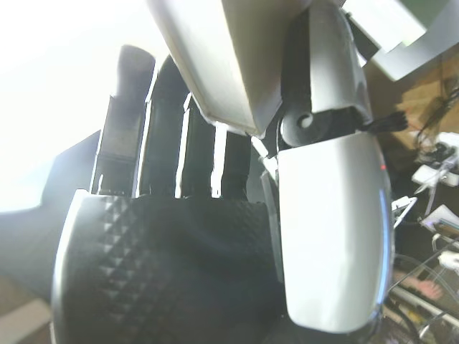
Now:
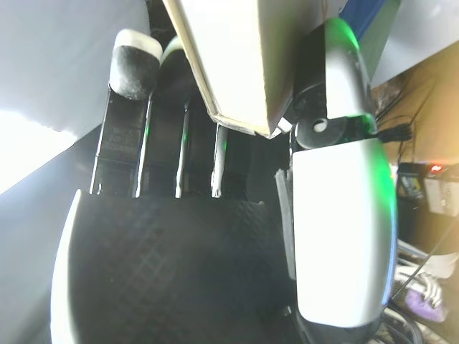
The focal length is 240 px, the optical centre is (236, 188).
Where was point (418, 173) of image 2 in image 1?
out of view
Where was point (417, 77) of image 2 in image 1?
out of view
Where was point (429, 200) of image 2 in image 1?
out of view
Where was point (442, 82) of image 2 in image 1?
out of view
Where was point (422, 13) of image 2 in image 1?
out of view
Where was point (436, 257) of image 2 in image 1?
out of view
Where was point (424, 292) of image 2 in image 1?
out of view
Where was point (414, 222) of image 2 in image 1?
out of view
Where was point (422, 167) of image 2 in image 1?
out of view
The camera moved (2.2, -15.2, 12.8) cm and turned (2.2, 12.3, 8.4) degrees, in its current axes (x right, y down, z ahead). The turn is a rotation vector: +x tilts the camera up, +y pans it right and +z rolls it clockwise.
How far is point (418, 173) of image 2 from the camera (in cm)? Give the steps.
Same point in image 1: out of view, so can't triangulate
Depth by eye ≈ 67.6 cm
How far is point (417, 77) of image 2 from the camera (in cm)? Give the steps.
Same point in image 1: out of view, so can't triangulate
Depth by eye ≈ 82.1 cm
